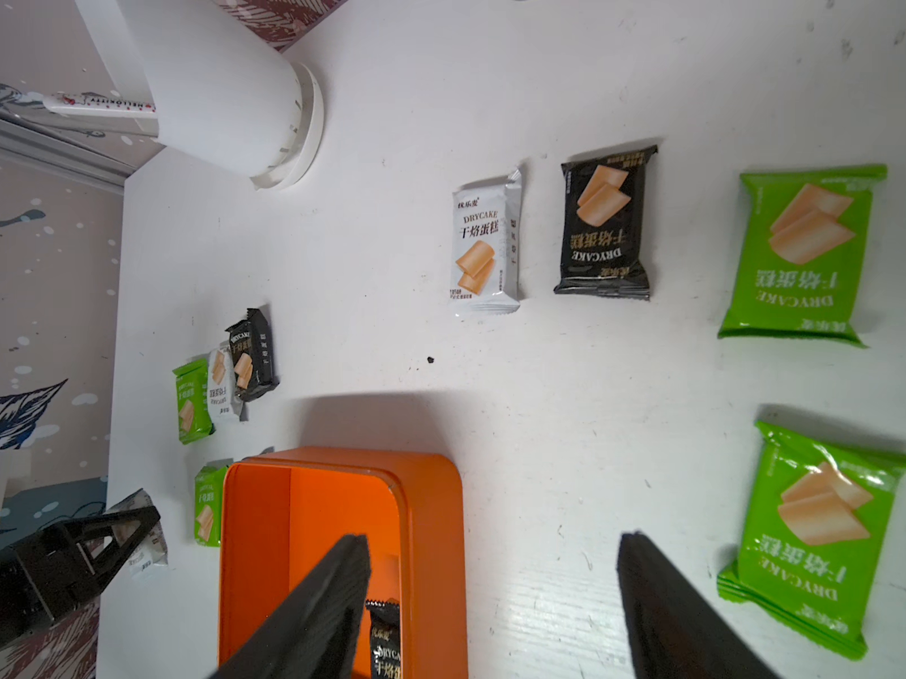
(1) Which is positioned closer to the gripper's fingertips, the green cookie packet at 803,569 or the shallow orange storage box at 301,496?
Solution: the green cookie packet
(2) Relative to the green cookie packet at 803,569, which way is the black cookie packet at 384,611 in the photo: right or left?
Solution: left
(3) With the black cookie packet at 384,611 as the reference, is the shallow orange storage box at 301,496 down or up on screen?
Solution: up
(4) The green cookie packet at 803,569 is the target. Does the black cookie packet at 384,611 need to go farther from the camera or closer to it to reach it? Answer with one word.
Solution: closer
